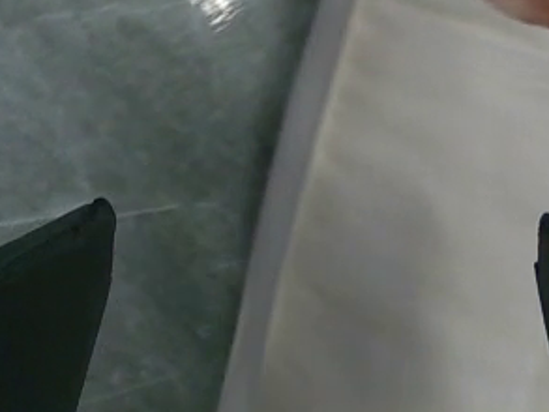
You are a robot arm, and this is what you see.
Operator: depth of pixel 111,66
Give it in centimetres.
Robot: 24.7 centimetres
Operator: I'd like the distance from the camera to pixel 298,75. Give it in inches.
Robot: 10.3 inches
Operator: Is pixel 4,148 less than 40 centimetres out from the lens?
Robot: yes
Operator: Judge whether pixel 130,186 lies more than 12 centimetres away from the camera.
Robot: yes
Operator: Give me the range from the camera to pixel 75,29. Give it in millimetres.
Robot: 242 millimetres
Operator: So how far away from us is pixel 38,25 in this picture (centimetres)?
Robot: 23.9 centimetres
